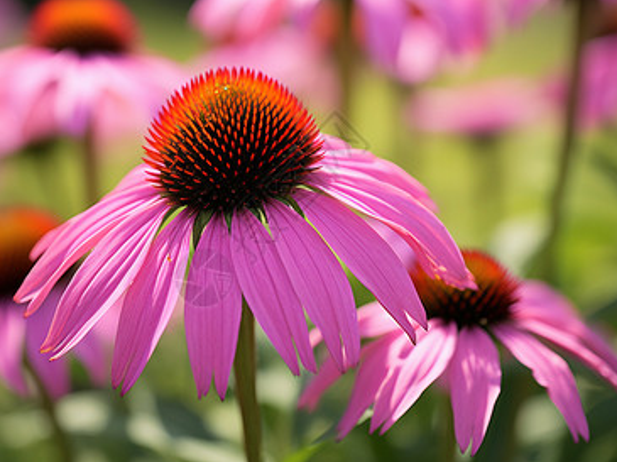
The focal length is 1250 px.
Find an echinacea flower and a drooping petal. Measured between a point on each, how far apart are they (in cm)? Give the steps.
Echinacea flower: pixel (239, 236), depth ≈ 24.6 cm
Drooping petal: pixel (212, 308), depth ≈ 23.4 cm
Difference across the image ≈ 1.4 cm
Depth difference = 24.6 - 23.4 = 1.2 cm
Distance = √(difference across the image² + depth difference²) = √(1.4² + 1.2²) = 1.8 cm
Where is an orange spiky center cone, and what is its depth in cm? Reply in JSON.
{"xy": [232, 143], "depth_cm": 26.3}
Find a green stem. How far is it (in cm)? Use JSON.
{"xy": [567, 136], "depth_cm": 34.0}
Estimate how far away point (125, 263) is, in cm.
24.5
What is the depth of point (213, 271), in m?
0.239
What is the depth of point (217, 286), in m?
0.237
